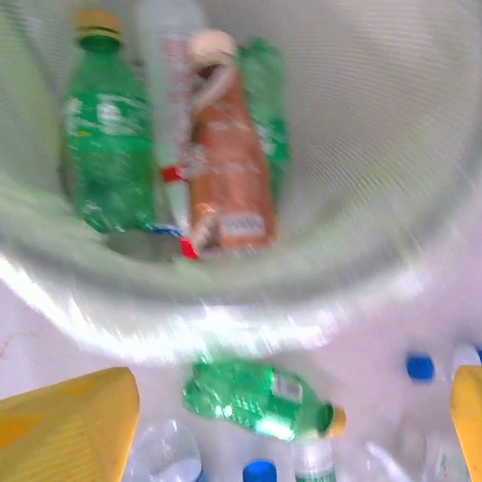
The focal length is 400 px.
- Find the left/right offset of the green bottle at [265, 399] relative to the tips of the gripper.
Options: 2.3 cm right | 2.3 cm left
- 2.3 cm left
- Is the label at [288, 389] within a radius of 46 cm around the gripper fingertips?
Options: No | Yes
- Yes
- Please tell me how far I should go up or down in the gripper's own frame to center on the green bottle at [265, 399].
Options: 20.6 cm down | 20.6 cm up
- 20.6 cm down
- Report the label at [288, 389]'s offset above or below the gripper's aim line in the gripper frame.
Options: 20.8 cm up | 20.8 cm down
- 20.8 cm down
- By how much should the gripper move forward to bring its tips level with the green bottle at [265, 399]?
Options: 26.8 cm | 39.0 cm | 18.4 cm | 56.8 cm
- 18.4 cm
